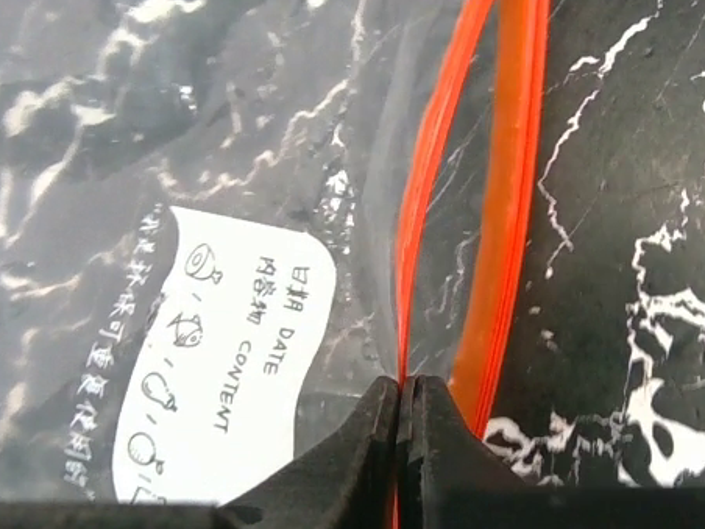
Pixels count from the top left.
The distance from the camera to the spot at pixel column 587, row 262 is 18.4 cm.
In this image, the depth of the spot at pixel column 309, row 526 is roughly 7.0 cm.
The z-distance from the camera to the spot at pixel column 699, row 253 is 17.0 cm.
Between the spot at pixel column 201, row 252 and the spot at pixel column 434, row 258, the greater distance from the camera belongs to the spot at pixel column 201, row 252.
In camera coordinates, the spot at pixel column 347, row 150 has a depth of 21.7 cm.
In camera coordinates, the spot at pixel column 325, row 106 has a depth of 22.0 cm.
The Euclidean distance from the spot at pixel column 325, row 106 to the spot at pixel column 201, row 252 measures 6.5 cm.
